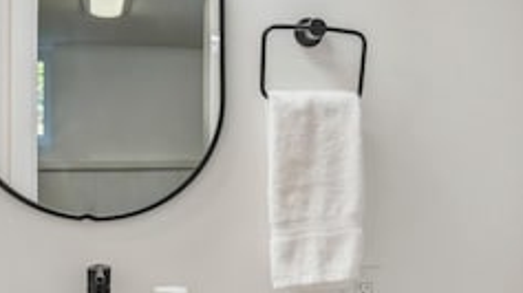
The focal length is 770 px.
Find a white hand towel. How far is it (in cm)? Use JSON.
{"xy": [314, 188], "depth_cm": 138.7}
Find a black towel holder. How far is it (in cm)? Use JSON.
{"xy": [307, 40], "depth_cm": 143.4}
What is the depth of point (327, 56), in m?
1.464
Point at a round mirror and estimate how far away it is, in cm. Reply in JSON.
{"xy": [89, 34], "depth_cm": 131.4}
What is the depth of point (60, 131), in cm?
129.6
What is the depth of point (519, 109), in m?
1.621
